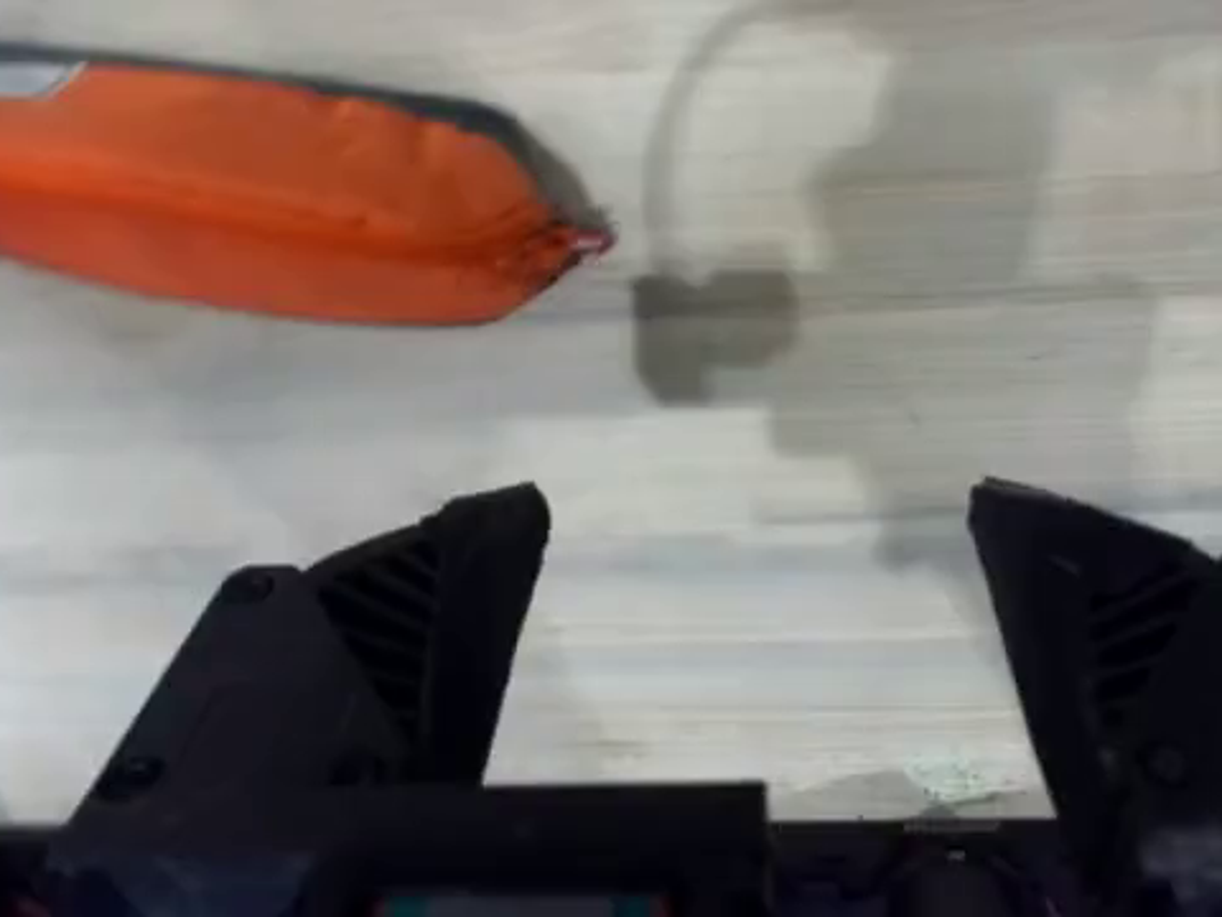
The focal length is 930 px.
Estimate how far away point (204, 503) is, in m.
0.40
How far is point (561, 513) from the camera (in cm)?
39.3
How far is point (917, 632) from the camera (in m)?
0.41
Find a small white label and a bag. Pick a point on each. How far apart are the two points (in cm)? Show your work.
Small white label: at (3, 80), depth ~ 30.3 cm
Bag: at (309, 199), depth ~ 27.0 cm
Difference in the image plane ~ 12.5 cm
Depth difference = 30.3 - 27.0 = 3.3 cm
Total distance = sqrt(difference in the image plane**2 + depth difference**2) = sqrt(12.5**2 + 3.3**2) = 12.9 cm
